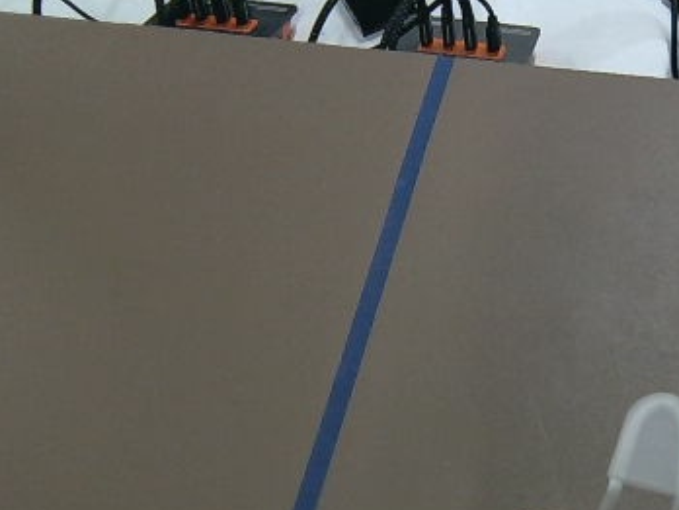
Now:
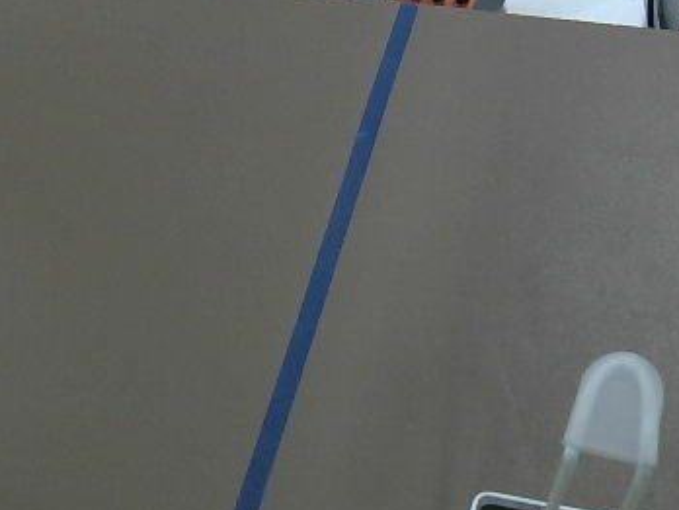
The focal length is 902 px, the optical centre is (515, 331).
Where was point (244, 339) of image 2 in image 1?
[292, 375]
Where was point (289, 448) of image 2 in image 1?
[335, 479]
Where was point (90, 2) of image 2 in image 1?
[142, 57]
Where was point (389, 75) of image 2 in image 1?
[427, 124]
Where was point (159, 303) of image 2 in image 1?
[211, 341]
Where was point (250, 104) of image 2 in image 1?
[296, 152]
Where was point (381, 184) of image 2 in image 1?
[420, 228]
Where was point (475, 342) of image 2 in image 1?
[510, 379]
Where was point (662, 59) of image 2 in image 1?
out of view
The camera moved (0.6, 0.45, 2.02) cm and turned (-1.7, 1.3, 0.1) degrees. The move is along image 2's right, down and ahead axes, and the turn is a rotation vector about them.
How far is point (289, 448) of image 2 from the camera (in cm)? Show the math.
In image 1: (335, 479)
Lens distortion: small
With the camera's turn undone = (335, 479) rotated by (1.7, -1.3, -0.1) degrees = (315, 453)
Shift in x = 315 − 289 = 26 px
Pixels from centre = 315 − 515 = -200 px
Depth = (focal length × move right − pixels from centre × move ahead) / shift = (902 × 0.6 − (-200) × 2.02) / 26 = (541.2 − (-404)) / 26 = 945.2 / 26 = 36.4 cm
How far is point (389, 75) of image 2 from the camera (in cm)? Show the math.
In image 1: (427, 124)
Lens distortion: small
With the camera's turn undone = (427, 124) rotated by (1.7, -1.3, -0.1) degrees = (405, 95)
Shift in y = 95 − 75 = 20 px
Pixels from centre = 95 − 331 = -236 px
Depth = (focal length × move down − pixels from centre × move ahead) / shift = (902 × 0.45 − (-236) × 2.02) / 20 = (405.9 − (-476.72)) / 20 = 882.62 / 20 = 44.1 cm
